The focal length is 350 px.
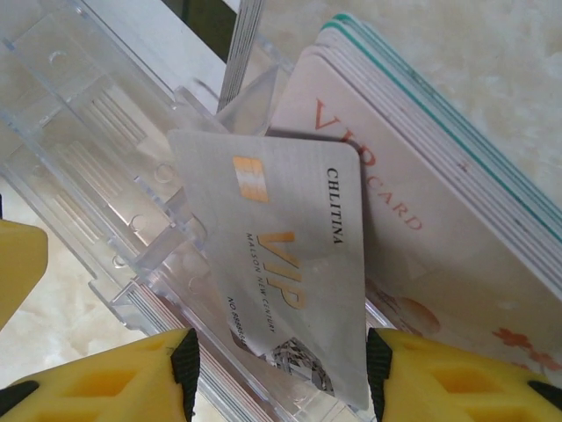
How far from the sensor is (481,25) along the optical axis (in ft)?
0.610

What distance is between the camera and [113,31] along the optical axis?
0.600 feet

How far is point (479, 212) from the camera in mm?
62

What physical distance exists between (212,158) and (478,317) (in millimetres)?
71

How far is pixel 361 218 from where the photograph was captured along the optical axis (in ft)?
0.234

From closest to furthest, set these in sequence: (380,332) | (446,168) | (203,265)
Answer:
(446,168) → (380,332) → (203,265)

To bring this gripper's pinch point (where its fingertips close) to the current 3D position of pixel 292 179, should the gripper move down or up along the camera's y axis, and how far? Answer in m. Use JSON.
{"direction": "up", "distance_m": 0.043}

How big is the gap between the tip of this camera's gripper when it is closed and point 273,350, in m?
0.028

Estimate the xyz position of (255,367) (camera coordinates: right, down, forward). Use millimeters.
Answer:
(-13, 74, 166)

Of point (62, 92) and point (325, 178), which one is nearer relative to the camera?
point (325, 178)

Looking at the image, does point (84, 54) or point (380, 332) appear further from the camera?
point (84, 54)

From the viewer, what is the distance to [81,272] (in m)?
0.170

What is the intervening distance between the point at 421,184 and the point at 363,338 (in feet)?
0.147

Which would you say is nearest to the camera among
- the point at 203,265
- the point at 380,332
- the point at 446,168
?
the point at 446,168

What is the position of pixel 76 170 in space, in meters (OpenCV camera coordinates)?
(-0.104, -0.023, 0.175)

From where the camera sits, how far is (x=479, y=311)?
74 millimetres

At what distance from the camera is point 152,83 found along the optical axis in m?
0.180

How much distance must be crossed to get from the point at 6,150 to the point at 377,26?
0.205 metres

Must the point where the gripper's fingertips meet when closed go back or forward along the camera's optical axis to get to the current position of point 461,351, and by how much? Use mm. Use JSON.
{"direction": "back", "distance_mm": 19}

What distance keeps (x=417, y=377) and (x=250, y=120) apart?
0.145m

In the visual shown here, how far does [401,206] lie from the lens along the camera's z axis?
69mm

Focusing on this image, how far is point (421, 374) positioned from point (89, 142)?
0.181 meters

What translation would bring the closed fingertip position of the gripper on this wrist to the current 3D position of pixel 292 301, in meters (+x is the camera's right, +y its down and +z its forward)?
(0.003, -0.011, 0.004)

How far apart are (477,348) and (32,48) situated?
0.237m

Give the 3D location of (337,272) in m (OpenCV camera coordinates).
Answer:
(0.013, 0.014, 0.082)

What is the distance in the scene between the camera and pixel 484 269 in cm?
6.7

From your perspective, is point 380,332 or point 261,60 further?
point 261,60
